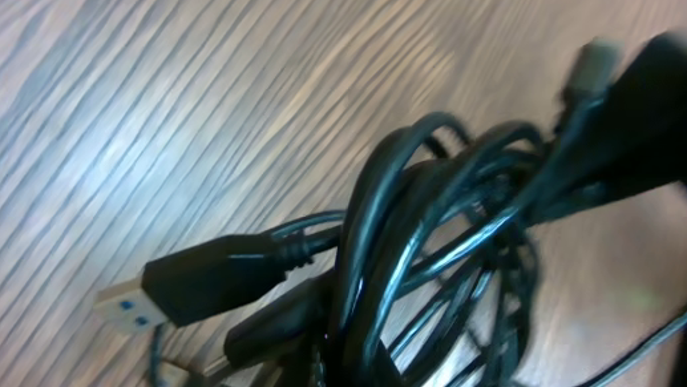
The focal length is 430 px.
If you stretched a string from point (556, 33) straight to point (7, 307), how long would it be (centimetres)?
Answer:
39.8
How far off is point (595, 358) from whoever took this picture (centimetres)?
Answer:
31.4
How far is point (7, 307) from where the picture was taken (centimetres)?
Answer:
18.7
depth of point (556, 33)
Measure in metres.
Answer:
0.346
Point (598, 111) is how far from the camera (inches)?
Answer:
5.5
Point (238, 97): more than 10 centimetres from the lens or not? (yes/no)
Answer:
yes
